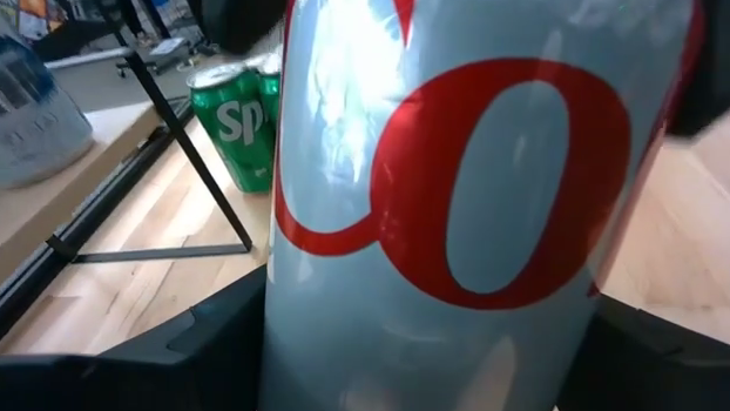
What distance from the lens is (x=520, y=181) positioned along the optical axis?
0.173ft

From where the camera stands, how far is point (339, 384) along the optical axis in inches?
2.58

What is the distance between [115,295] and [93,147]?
177 mm

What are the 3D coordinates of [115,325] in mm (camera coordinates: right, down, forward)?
(-201, 97, 302)

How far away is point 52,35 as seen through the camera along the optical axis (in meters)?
4.146

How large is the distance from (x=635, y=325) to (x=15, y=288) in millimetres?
467

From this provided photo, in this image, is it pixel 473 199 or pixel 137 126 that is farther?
pixel 137 126

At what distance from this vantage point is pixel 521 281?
0.058m

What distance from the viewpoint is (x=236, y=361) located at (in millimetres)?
72

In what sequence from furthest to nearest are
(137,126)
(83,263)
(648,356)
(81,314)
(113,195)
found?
1. (113,195)
2. (83,263)
3. (81,314)
4. (137,126)
5. (648,356)

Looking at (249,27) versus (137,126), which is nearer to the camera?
(249,27)

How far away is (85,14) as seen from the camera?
423.1 centimetres

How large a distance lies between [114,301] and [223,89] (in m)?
0.204

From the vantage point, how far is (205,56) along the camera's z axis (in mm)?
3636

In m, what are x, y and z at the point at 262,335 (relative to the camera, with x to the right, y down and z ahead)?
(-0.022, 0.028, 0.082)

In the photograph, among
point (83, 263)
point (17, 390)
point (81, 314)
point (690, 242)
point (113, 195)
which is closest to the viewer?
point (17, 390)

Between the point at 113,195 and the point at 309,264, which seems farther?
the point at 113,195

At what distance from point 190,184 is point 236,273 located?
17.3 cm

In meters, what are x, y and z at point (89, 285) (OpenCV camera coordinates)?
(-0.252, 0.074, 0.344)

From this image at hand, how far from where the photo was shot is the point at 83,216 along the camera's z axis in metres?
0.412

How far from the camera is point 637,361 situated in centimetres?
6.2

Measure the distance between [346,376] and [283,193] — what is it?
0.034 m

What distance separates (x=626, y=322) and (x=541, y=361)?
1.8cm
